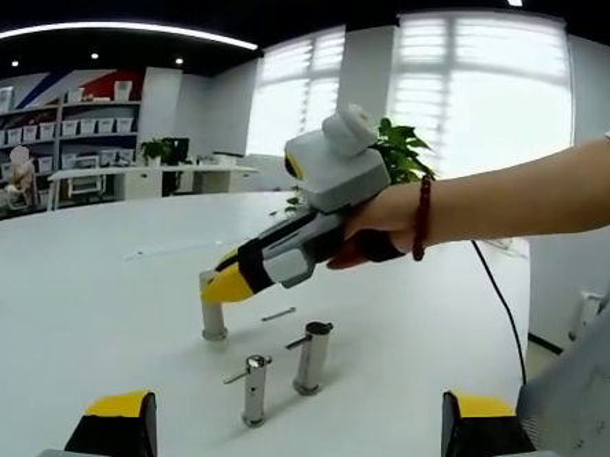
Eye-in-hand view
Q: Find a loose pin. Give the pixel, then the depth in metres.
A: (275, 316), 0.3m
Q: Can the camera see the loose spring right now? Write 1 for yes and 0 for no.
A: 0
